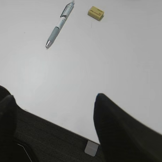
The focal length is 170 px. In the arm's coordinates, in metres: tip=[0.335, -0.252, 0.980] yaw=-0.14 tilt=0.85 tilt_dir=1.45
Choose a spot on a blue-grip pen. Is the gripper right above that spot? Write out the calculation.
Blue-grip pen: at (59, 25)
Going straight down, the gripper lands at: (57, 143)
Gap right in the picture ≈ 0.009 m
Gap up in the picture ≈ 0.224 m
Picture right, in the arm's axes = (cos(yaw), sin(yaw)) = (cos(-0.14), sin(-0.14)) = (0.990, -0.140)
Picture up, in the arm's axes = (-sin(yaw), cos(yaw)) = (0.140, 0.990)
Move = gap right × picture right + gap up × picture up = 0.009 × (0.990, -0.140) + 0.224 × (0.140, 0.990) = (0.040, 0.221) m
New position = tip + move = (0.335, -0.252) + (0.040, 0.221) = (0.375, -0.031) m
Length of the move = √(0.040² + 0.221²) = 0.225 m
Lined up (within 0.02 m)? 0.225 ≥ 0.02, so no
